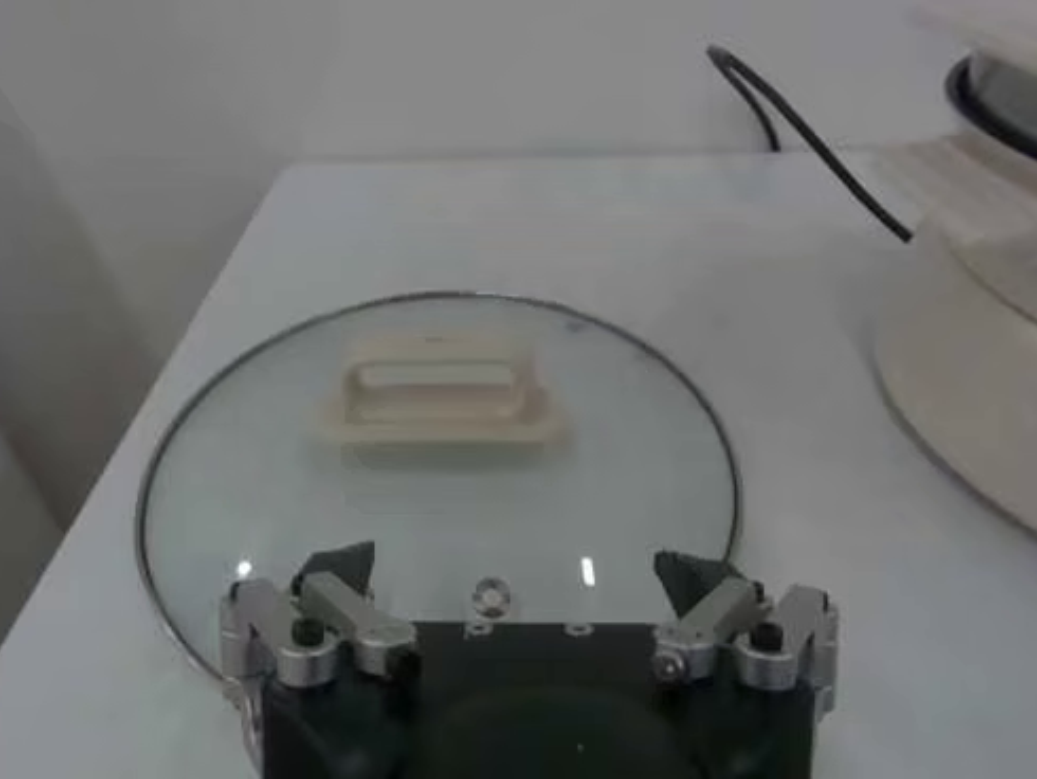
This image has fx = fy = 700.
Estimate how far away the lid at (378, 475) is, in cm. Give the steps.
Physical size ≈ 27.1 cm
Edge pixels: (141, 502), (723, 436)
Size in the image = √((723 − 141)² + (502 − 436)²) = 586 px
Depth = focal length × physical size / size in the image = 700 × 27.1 / 586 = 32.4 cm
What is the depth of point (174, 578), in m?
0.280
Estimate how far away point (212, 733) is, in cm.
23.7
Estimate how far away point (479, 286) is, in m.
0.449
